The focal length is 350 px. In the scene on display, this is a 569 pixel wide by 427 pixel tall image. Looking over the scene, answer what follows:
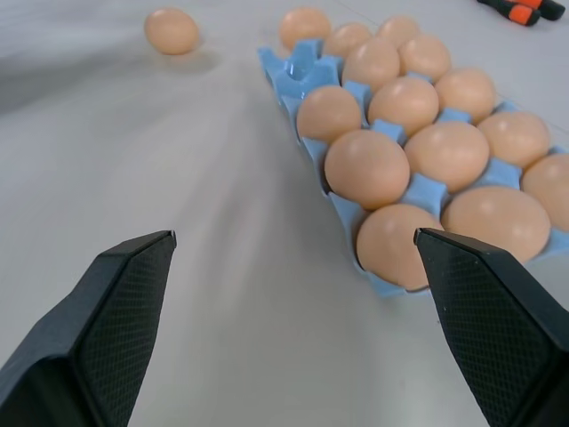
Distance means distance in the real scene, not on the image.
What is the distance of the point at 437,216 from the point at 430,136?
4.5cm

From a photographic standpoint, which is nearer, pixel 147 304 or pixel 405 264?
pixel 147 304

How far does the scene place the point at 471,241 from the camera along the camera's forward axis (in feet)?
0.277

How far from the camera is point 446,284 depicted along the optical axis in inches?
3.44

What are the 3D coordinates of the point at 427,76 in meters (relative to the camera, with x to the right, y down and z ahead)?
(0.102, -0.095, 0.241)

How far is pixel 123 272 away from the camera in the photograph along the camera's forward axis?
0.069 metres

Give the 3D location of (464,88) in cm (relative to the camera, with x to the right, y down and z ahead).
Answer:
(11.5, -7.7, 21.6)

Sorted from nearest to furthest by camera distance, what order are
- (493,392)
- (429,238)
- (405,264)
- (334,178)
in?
(493,392), (429,238), (405,264), (334,178)

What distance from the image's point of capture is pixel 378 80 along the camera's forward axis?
0.778 ft

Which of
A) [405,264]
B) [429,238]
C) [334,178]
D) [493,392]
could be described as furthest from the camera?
[334,178]

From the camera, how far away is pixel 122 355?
67 millimetres

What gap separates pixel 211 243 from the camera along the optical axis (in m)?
0.202

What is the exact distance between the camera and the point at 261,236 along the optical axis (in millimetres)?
207

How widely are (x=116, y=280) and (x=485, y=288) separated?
73 mm

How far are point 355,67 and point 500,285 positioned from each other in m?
0.210

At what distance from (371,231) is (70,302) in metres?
0.127

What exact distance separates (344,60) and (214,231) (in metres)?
0.168

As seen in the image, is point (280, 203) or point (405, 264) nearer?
point (405, 264)

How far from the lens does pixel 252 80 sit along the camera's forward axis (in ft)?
1.022

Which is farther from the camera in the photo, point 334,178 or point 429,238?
point 334,178

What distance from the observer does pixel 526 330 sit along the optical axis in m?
0.059

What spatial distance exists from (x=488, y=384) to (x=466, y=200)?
0.121 m

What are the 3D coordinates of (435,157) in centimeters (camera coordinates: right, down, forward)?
(8.2, -3.0, 18.4)
